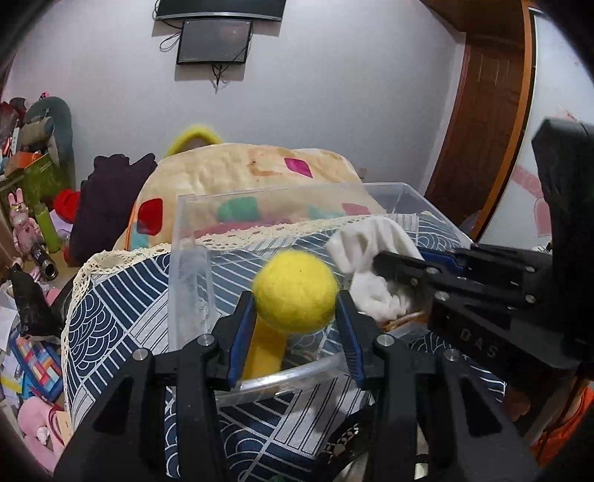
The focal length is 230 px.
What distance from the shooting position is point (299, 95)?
1.272 meters

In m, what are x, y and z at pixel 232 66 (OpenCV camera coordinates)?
(-0.379, -1.023, 1.015)

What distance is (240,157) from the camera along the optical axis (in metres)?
0.642

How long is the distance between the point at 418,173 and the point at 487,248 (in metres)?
2.383

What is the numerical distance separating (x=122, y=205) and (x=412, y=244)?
0.623 meters

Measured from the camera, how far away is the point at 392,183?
254 mm

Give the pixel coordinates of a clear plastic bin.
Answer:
[297, 200]

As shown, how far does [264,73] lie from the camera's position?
1.107 m

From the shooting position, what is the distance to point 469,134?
149.9cm

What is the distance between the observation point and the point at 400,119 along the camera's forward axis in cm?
161.6

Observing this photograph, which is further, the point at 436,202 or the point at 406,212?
the point at 436,202

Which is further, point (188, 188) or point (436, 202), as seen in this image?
point (436, 202)

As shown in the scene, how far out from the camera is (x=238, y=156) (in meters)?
0.643

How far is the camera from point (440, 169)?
76.06 inches

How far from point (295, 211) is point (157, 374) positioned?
19.7 centimetres

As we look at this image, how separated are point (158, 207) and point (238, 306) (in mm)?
486

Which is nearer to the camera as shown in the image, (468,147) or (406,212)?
(406,212)

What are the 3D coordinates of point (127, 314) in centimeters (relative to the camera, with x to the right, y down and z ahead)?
(-16.0, 7.0, 16.2)
